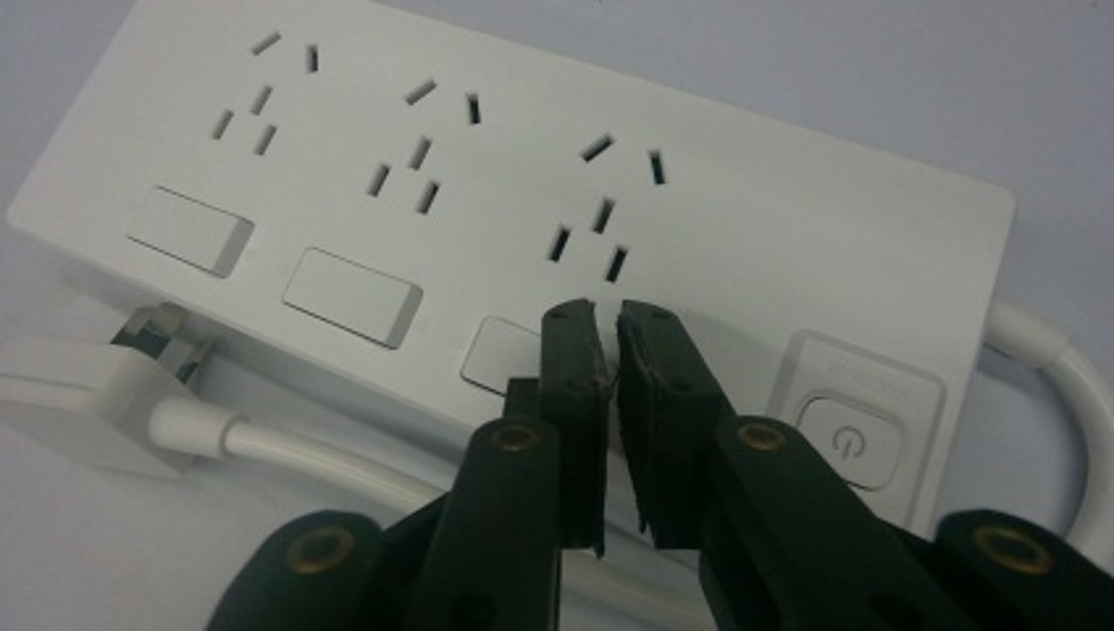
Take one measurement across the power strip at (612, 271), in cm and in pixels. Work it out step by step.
Real size ≈ 21.0 cm
Endpoints: (70, 115), (969, 375)
Apparent size = √((969 − 70)² + (375 − 115)²) = 936 px
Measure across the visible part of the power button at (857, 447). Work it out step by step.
Real size ≈ 1.8 cm
Endpoints: (800, 424), (897, 463)
Apparent size = √((897 − 800)² + (463 − 424)²) = 105 px
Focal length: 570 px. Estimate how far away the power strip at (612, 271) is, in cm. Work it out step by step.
Distance from the camera = focal length × real size ÷ apparent size = 570 × 21.0 ÷ 936 = 12.8 cm
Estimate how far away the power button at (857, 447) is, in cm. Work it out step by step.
Distance from the camera = focal length × real size ÷ apparent size = 570 × 1.8 ÷ 105 = 9.8 cm
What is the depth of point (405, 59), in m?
0.134
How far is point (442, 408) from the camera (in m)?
0.114
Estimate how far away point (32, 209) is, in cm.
13.7
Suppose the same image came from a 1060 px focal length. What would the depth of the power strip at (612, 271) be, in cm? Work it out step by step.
Distance from the camera = focal length × real size ÷ apparent size = 1060 × 21.0 ÷ 936 = 23.8 cm
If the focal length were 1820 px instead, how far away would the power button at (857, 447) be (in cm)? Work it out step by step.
Distance from the camera = focal length × real size ÷ apparent size = 1820 × 1.8 ÷ 105 = 31.2 cm
